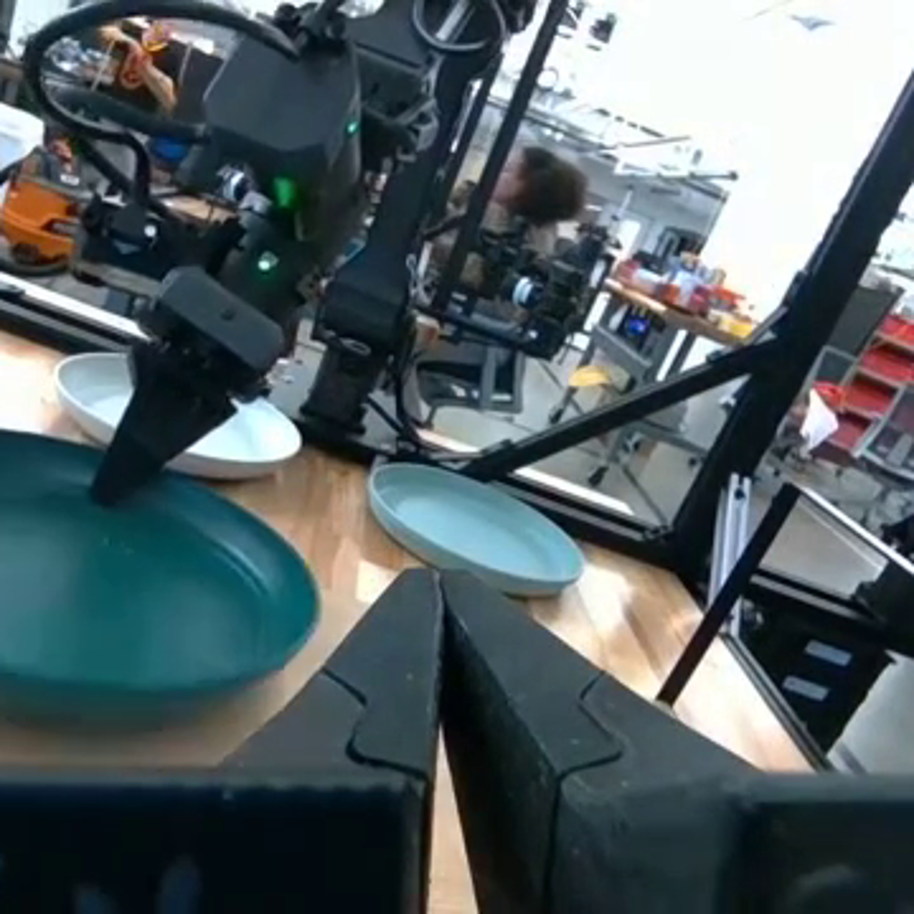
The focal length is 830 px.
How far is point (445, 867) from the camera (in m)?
0.308
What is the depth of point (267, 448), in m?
0.672
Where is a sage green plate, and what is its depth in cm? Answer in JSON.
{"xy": [74, 608], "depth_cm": 32.5}
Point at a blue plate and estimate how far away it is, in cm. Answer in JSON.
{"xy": [521, 567], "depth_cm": 65.9}
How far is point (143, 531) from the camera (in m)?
0.386
